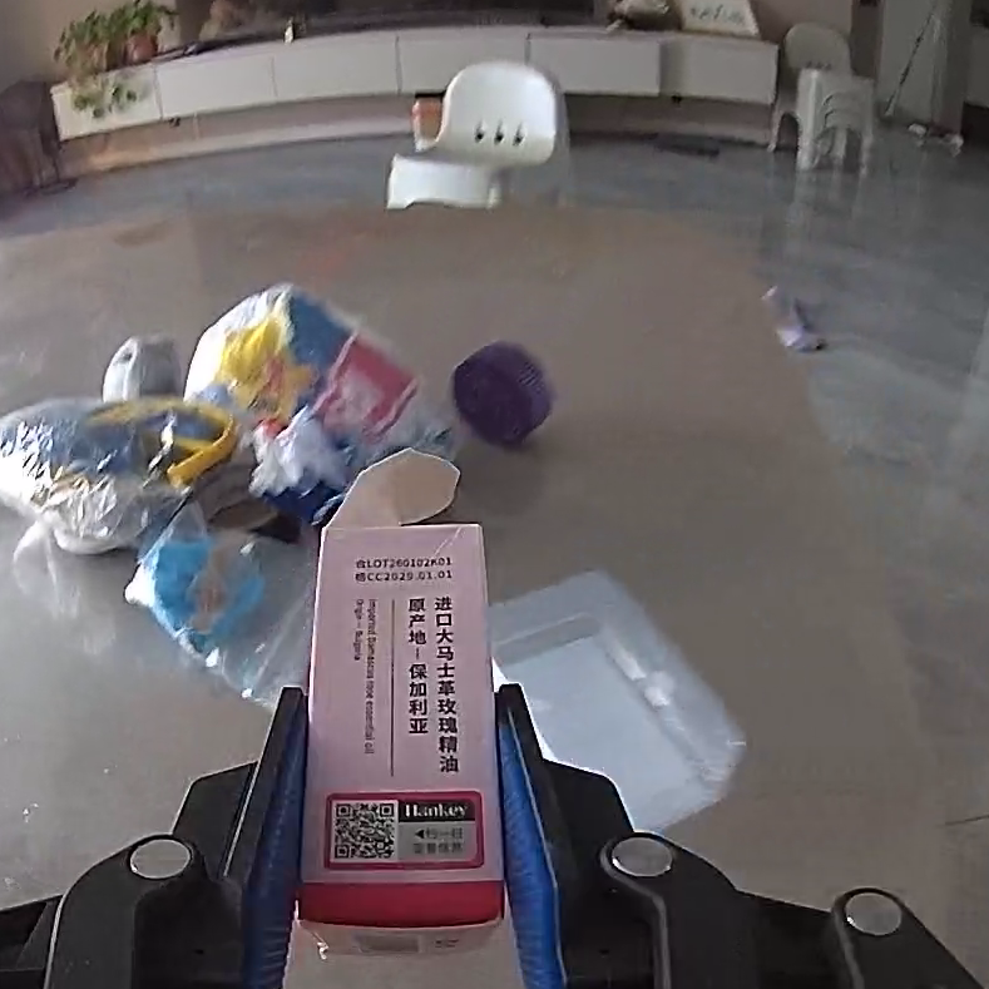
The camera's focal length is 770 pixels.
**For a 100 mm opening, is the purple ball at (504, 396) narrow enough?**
yes

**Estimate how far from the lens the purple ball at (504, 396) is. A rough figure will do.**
about 14 in

